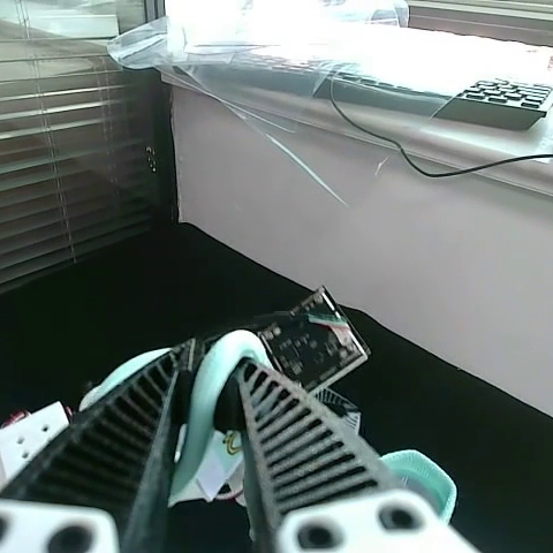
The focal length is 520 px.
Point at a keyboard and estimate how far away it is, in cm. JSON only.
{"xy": [494, 101], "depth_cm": 48.4}
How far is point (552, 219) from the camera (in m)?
0.46
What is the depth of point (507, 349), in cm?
55.3
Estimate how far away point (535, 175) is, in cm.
44.6
